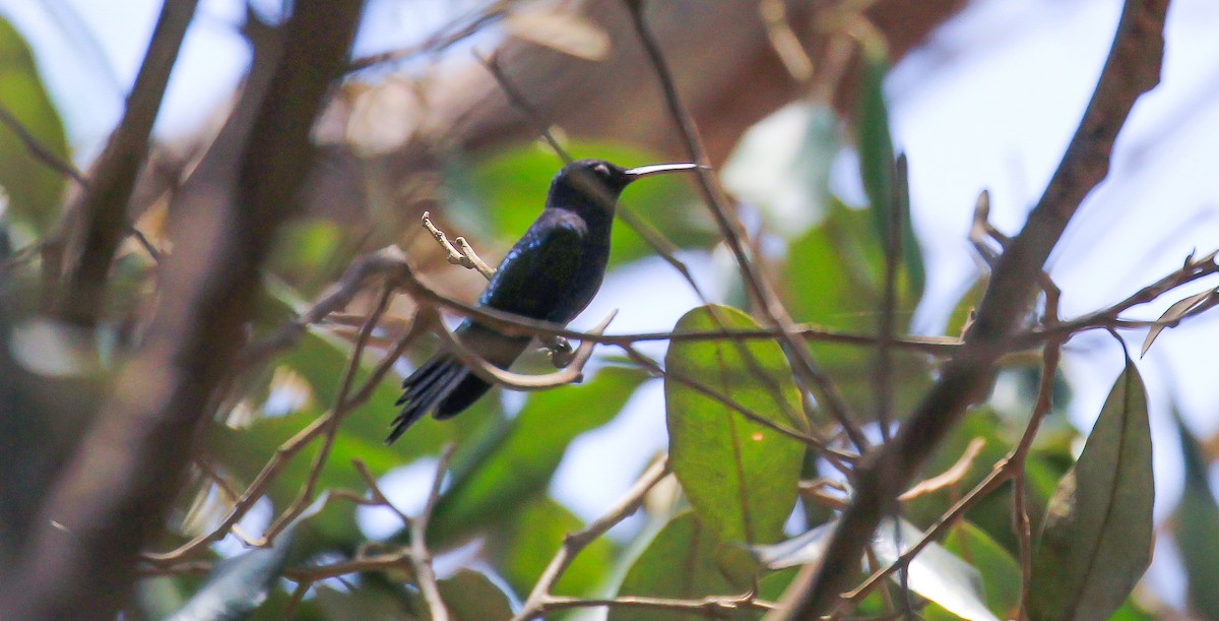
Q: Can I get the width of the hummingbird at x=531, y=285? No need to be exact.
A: I'd put it at 1 inch.
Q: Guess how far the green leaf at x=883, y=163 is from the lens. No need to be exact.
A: Looks like 20 inches.
